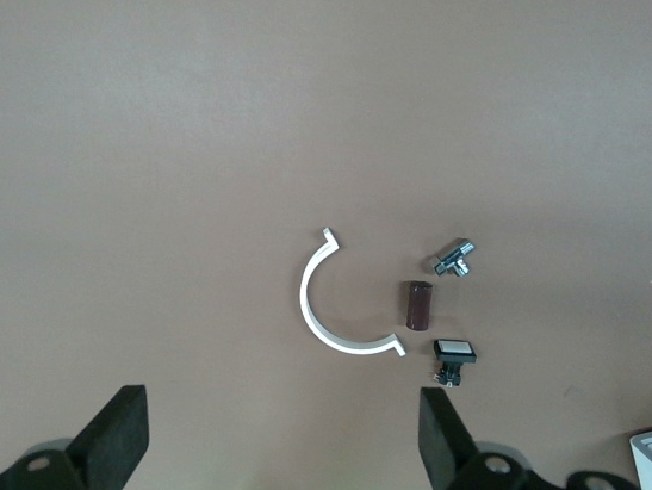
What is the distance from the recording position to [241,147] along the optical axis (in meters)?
0.591

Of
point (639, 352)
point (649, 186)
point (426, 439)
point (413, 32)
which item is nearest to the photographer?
point (426, 439)

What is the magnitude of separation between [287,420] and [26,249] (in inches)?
17.33

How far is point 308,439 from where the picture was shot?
0.681 meters

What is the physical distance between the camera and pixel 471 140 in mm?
586

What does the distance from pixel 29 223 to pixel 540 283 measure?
698mm

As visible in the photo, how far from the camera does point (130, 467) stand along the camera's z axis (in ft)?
0.441

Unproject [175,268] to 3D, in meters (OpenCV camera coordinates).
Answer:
(-0.206, 0.033, 0.628)

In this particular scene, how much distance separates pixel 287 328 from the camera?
0.644 meters

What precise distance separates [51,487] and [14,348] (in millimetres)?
694

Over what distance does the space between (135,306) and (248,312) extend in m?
0.160

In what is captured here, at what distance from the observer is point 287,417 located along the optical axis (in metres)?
0.674

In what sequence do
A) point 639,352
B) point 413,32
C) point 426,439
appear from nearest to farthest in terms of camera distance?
point 426,439 → point 413,32 → point 639,352

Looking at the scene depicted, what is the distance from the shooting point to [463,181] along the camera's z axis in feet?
1.958

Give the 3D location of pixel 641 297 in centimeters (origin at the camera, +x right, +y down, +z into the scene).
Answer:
(42.3, 7.0, 62.7)

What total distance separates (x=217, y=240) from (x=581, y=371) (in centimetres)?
53.4

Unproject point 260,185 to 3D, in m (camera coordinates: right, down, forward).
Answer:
(-0.086, -0.078, 0.602)

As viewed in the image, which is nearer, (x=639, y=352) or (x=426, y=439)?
(x=426, y=439)

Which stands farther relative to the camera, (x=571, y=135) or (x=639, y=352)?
(x=639, y=352)

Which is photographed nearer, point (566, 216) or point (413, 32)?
point (413, 32)

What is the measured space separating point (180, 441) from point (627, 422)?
64.8 centimetres

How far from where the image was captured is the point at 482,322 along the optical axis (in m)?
0.637

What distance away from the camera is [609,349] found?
0.644m
